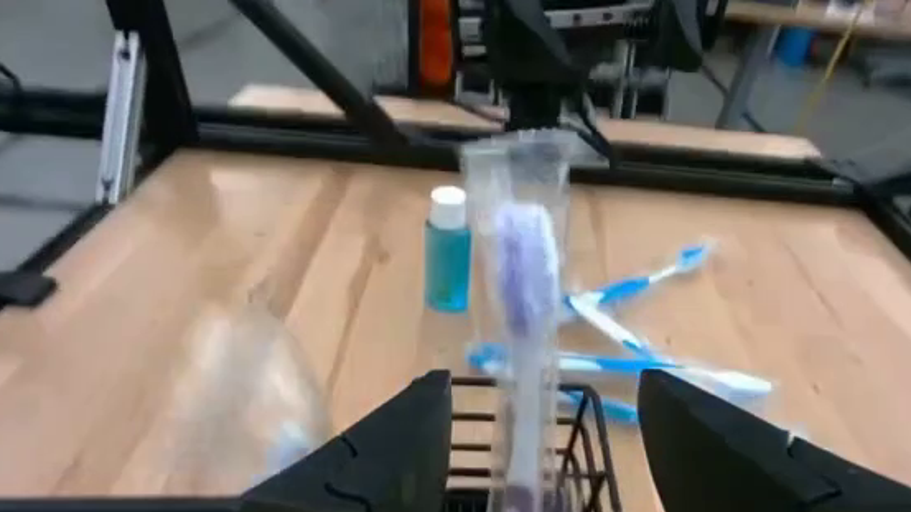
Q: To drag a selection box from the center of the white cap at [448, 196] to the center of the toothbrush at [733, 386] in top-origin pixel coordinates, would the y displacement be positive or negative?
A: Positive
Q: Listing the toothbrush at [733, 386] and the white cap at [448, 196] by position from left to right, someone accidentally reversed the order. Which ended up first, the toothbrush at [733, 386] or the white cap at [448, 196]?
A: The toothbrush
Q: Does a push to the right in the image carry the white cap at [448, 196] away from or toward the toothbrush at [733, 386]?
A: Toward
